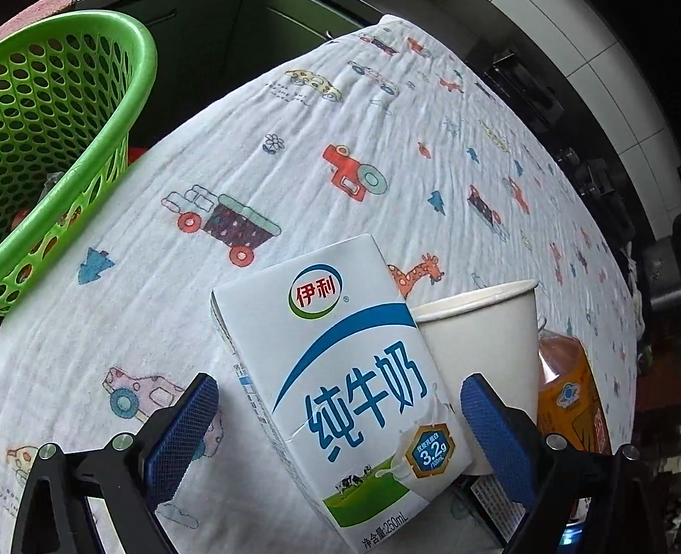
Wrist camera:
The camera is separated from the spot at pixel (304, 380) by 0.089 m.
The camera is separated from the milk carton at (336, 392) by 0.092 m.
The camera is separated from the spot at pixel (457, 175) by 0.234 m.
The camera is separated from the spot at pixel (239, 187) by 0.146 m.
